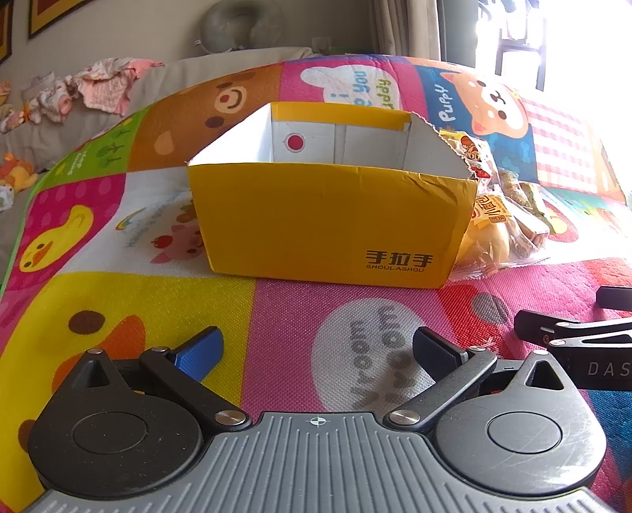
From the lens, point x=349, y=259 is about 17.2 cm away.
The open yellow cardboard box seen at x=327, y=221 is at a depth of 15.7 cm.
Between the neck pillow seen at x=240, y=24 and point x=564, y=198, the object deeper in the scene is the neck pillow seen at x=240, y=24.
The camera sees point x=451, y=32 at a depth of 71.5 cm.
